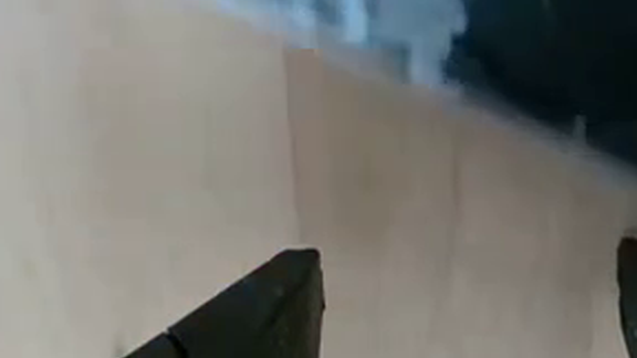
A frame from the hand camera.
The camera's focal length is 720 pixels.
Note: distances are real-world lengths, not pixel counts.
**Question:** Based on this photo, what's the distance between pixel [200, 40] and pixel [191, 330]?
**Answer:** 4.5 centimetres

**Question:** How far into the scene is pixel [430, 299], counting from the camera?
**Answer:** 10.5 centimetres

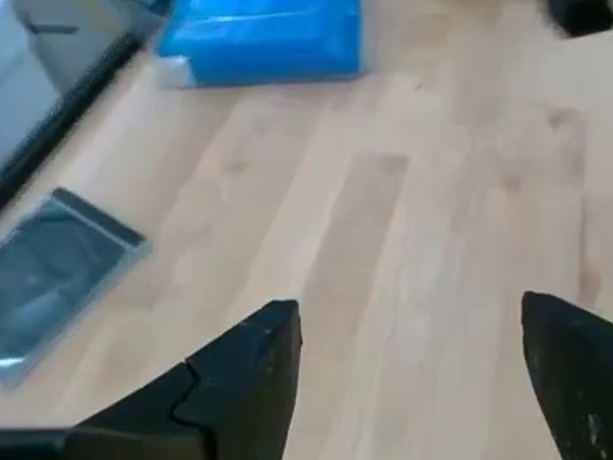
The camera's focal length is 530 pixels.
**Question:** Based on this photo, what's the distance between pixel [82, 381] and pixel [446, 13]?
**Answer:** 50.0 centimetres

**Question:** How far into the scene is pixel [82, 381], counting from the camera?
**Answer:** 38.2 centimetres

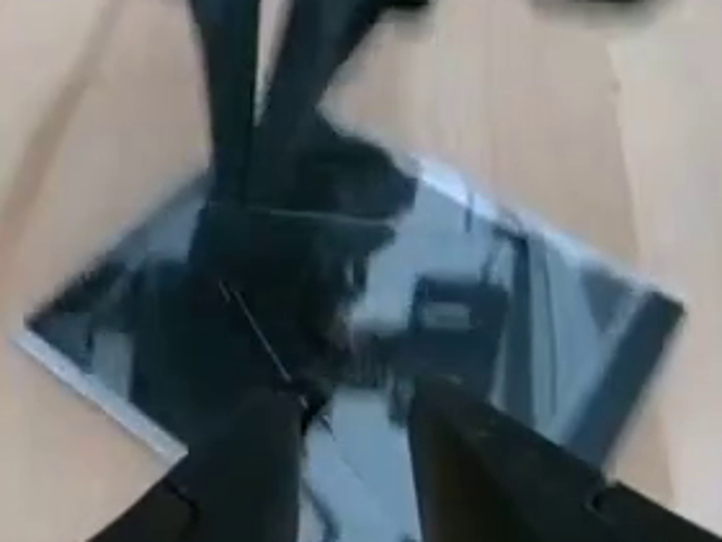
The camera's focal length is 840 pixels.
**Question:** Based on this photo, what's the distance between pixel [6, 481] and pixel [633, 311]?
**Answer:** 18.2 centimetres

**Question:** How far into the scene is pixel [568, 29], counting from the camera?
**Answer:** 34.6 centimetres

